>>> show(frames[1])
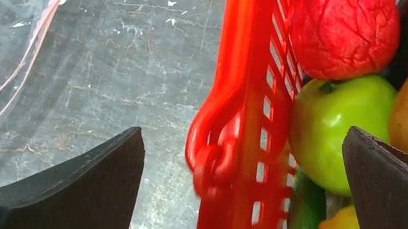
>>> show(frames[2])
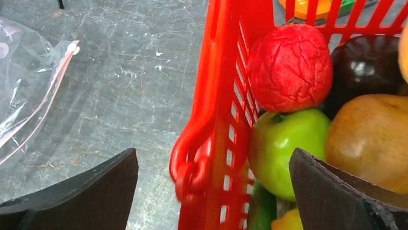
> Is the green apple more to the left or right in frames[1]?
Right
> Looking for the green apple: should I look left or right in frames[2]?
Right
